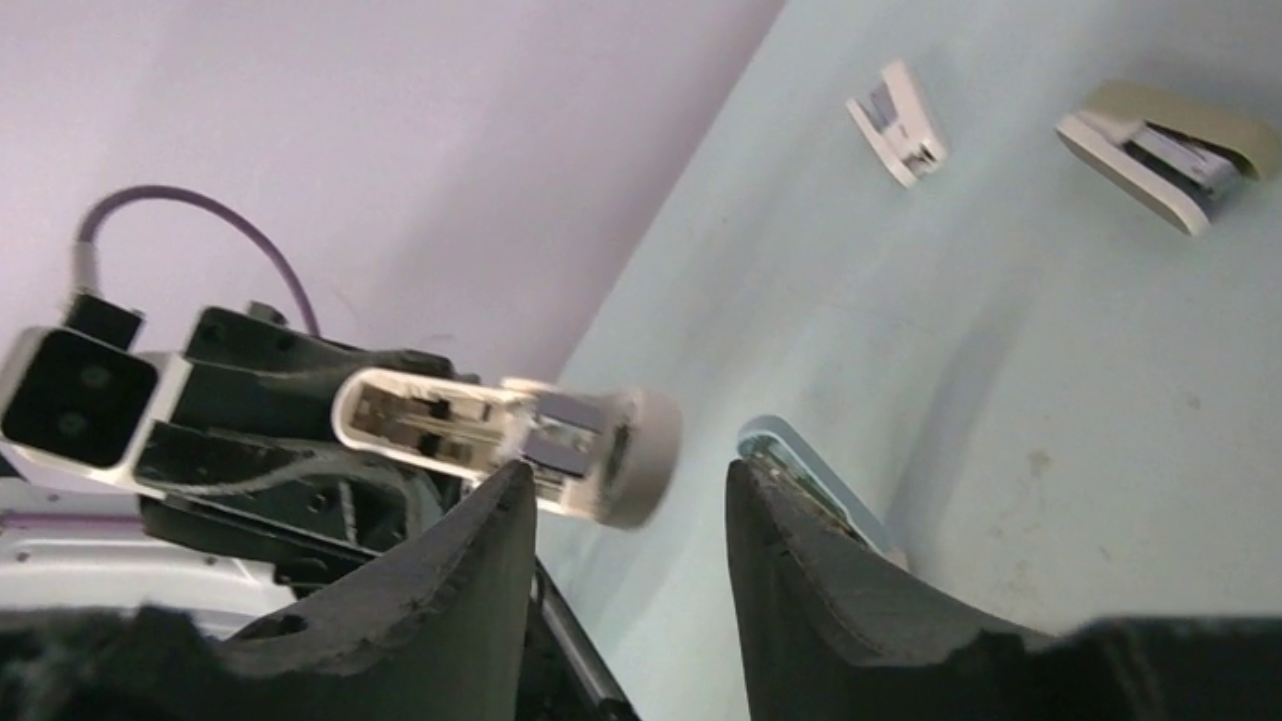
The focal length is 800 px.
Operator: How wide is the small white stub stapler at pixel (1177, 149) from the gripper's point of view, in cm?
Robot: About 5.4 centimeters across.
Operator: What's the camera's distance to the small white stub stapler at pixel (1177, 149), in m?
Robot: The small white stub stapler at pixel (1177, 149) sits about 0.383 meters away.
